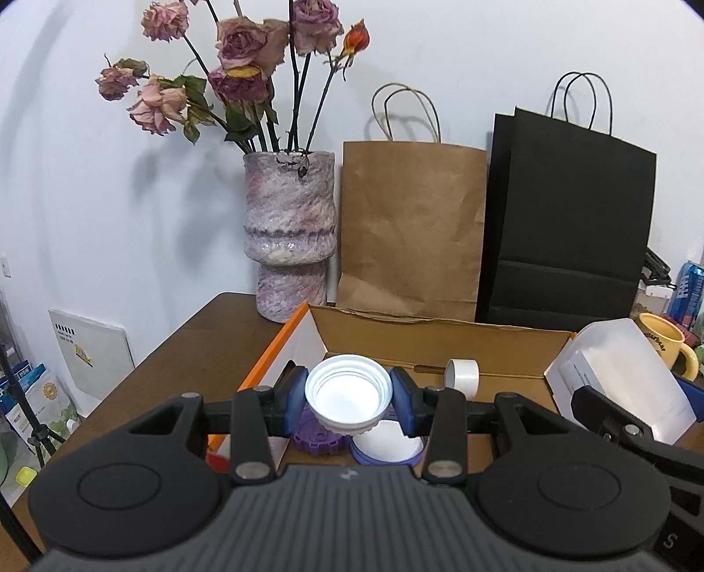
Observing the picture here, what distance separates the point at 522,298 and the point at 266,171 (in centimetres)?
37.3

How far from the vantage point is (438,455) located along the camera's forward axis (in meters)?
0.065

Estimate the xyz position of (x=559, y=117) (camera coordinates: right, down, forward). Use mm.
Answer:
(335, -283, 393)

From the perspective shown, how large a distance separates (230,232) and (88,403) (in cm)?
98.0

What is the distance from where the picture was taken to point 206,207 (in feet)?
1.795

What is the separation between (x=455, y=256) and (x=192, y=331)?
15.32 inches

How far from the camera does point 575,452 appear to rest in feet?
0.182

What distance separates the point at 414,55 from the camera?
1.308 ft

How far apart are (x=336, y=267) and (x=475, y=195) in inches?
9.61

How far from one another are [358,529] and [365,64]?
53.9 centimetres

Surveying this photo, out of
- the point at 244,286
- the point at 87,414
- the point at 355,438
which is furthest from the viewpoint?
the point at 87,414

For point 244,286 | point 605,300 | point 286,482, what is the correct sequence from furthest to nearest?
point 244,286, point 605,300, point 286,482

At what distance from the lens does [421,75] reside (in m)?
0.410

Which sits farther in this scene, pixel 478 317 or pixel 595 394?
pixel 478 317

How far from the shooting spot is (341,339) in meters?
0.386

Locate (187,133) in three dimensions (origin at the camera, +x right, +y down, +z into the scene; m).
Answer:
(-0.203, -0.198, 0.338)

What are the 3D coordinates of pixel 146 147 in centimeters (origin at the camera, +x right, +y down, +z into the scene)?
(-40.8, -29.1, 51.6)

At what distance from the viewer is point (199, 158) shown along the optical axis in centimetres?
51.4

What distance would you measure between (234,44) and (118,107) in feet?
1.560

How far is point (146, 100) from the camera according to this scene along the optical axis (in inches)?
10.38

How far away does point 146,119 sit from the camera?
27.5cm

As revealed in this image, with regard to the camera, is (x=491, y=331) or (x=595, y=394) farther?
(x=491, y=331)

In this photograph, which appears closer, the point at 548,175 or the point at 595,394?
the point at 595,394
